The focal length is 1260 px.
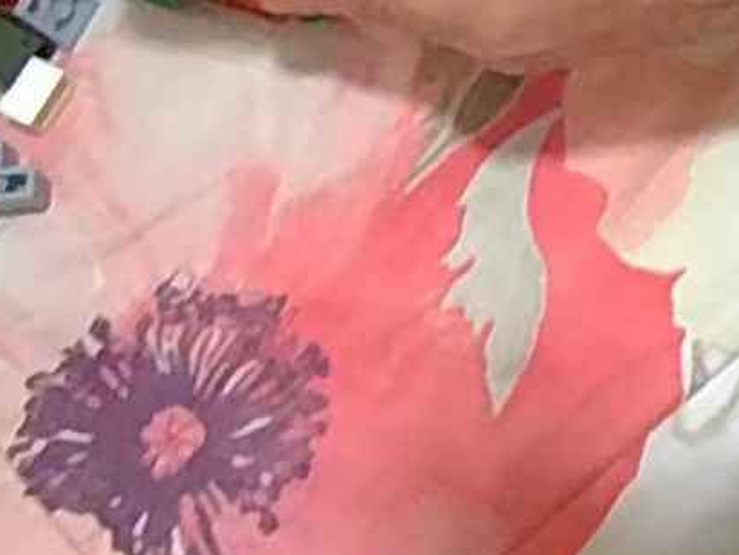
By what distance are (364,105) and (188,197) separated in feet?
0.161

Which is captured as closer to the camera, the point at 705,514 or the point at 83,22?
the point at 705,514

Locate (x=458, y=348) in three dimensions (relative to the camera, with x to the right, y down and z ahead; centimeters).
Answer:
(2.1, 1.7, 29.9)

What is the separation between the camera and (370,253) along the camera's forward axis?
0.307m

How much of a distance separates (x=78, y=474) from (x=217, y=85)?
0.326 feet

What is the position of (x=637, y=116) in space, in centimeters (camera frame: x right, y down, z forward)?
(6.7, -4.0, 30.7)

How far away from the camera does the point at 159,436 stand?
1.003 feet

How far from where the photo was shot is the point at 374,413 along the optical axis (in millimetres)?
299

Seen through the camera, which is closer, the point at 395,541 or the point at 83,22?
the point at 395,541

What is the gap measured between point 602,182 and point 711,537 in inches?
3.54

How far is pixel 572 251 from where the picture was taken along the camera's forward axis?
30.4 cm

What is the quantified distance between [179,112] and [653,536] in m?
0.156

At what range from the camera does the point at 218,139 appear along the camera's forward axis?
0.319 meters

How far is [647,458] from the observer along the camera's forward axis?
297 millimetres

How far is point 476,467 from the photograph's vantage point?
292 millimetres

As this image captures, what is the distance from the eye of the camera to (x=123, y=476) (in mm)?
305

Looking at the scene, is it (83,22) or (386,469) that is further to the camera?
(83,22)

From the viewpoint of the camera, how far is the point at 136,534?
301 millimetres

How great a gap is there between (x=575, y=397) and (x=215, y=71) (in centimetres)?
12.1

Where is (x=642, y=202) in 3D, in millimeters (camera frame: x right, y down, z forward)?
(67, -18, 303)
